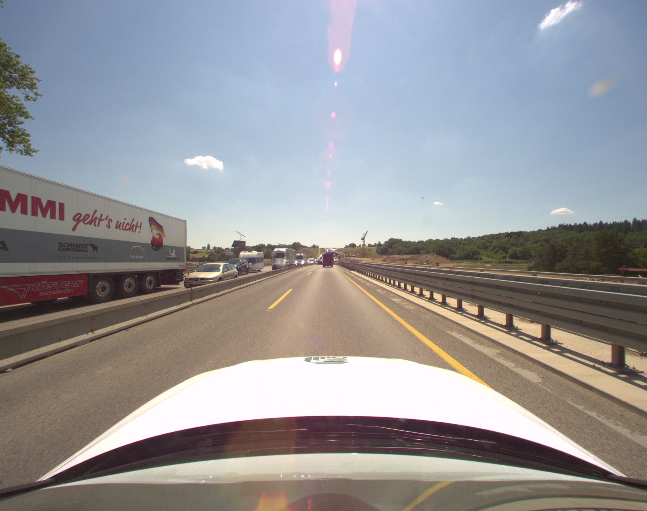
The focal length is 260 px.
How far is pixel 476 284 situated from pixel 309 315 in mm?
4188

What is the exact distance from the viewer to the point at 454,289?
7191 millimetres

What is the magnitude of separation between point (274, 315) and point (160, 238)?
9.24 m

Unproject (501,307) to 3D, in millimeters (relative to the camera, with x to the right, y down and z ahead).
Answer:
(3609, 1051, 5307)

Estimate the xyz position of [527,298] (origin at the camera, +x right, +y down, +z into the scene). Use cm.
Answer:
(364, 75, 468)

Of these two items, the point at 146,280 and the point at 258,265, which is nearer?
the point at 146,280

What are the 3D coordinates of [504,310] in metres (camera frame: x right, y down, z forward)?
(3.61, 1.08, 5.21)

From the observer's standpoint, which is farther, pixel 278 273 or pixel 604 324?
pixel 278 273

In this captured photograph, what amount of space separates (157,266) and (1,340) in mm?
9898

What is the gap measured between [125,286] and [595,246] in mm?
108473

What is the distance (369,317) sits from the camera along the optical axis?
6877 mm

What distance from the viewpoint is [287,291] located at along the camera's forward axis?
12659mm

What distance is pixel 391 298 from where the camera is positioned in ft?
33.3

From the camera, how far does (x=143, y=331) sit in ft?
18.6

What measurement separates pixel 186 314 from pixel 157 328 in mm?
1554

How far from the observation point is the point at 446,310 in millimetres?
7245

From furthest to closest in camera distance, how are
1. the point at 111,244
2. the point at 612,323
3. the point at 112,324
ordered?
the point at 111,244 → the point at 112,324 → the point at 612,323

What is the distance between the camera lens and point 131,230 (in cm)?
1102

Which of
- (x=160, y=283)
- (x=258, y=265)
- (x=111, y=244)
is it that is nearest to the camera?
(x=111, y=244)

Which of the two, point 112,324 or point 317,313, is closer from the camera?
point 112,324

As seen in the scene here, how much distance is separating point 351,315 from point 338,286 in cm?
824

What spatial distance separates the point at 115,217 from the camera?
33.6ft

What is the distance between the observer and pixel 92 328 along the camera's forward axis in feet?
16.3
